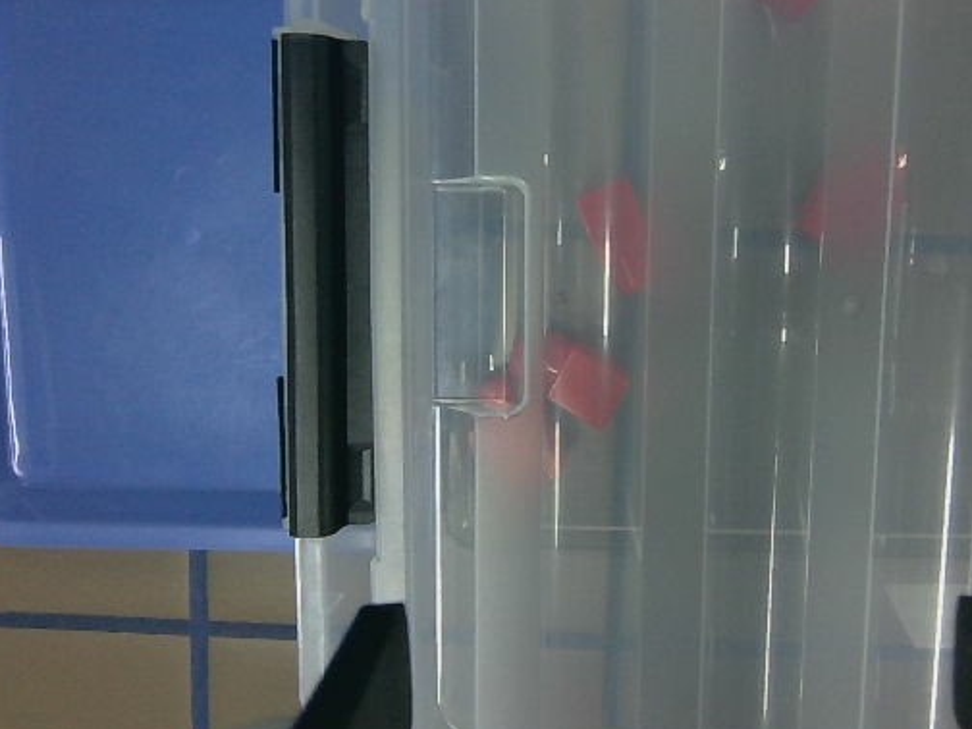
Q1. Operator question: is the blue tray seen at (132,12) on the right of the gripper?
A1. No

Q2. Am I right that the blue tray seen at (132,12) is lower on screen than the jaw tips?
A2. No

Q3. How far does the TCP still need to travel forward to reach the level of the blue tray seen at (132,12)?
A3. 319 mm

